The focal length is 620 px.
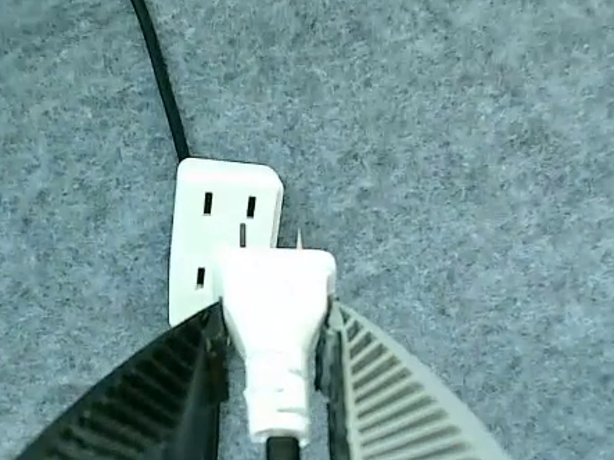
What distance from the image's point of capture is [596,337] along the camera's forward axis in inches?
7.91

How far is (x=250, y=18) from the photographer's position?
7.39 inches

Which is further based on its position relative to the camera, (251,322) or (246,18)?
(246,18)

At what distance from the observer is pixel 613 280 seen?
7.82 inches

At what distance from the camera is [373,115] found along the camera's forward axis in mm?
192

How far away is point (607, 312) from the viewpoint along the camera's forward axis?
0.200 metres

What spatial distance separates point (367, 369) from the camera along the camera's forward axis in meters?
0.107

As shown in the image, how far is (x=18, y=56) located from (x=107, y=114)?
0.105 feet

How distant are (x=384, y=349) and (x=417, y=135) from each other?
0.096m

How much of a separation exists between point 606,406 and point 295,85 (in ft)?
0.461

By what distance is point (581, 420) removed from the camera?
0.204 metres

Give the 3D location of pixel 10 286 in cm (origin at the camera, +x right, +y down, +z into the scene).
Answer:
(-9.6, 1.8, 19.7)

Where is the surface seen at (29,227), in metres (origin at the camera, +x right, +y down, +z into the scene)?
(-0.088, -0.001, 0.195)

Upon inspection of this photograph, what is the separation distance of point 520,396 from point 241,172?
0.373 feet

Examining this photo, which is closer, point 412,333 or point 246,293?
point 246,293

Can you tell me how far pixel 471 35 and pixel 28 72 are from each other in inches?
5.28

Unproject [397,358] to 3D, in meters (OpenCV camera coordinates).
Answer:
(0.016, 0.022, 0.110)

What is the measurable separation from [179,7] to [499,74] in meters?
0.097

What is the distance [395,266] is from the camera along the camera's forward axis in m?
0.198

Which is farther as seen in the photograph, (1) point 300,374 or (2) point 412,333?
(2) point 412,333

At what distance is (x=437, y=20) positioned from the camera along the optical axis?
7.40 inches
